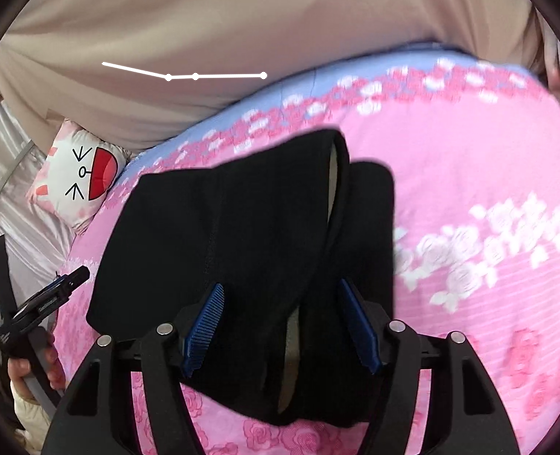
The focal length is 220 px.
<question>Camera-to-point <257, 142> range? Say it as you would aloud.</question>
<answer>thirty-one centimetres</answer>
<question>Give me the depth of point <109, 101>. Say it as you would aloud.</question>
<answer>forty centimetres</answer>
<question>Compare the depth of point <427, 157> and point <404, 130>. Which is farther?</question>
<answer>point <404, 130></answer>
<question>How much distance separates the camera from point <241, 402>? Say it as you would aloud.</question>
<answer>eleven centimetres</answer>
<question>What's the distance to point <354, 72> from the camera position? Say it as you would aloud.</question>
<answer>thirty-one centimetres</answer>
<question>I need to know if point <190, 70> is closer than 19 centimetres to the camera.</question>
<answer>no</answer>
